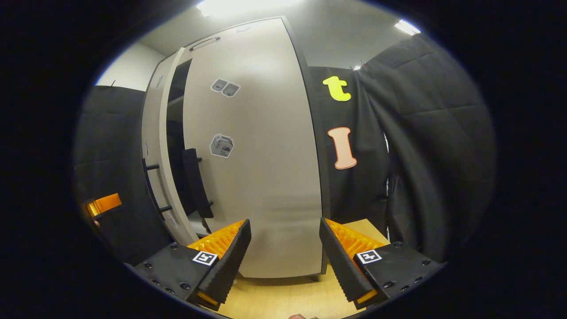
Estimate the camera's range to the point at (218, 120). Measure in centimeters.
roughly 22.0 cm
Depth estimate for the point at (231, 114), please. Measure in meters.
roughly 0.222 m
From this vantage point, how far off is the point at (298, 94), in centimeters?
roughly 22.7 cm
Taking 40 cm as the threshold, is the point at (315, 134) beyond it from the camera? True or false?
false
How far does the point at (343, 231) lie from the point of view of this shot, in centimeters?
roughly 10.4 cm
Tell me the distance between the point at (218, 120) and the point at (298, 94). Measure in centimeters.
roughly 15.1 cm
